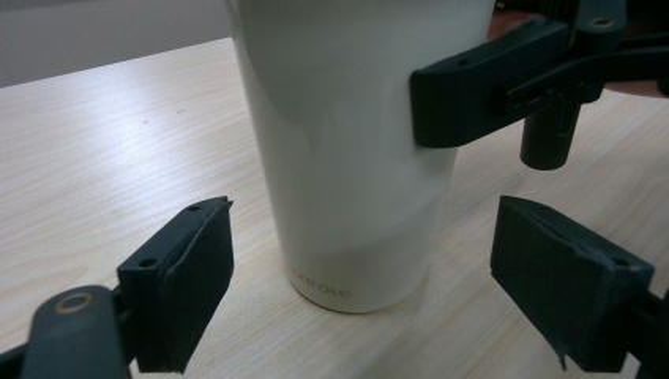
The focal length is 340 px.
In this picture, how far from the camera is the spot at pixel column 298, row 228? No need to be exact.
Approximately 6 in.
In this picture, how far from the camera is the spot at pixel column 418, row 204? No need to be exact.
Approximately 5 in.
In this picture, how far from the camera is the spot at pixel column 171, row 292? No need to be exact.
Approximately 3 in.
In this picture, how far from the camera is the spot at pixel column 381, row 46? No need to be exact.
Approximately 4 in.
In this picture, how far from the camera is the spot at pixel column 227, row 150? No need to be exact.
Approximately 11 in.
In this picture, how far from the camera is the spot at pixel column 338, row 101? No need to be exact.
Approximately 4 in.
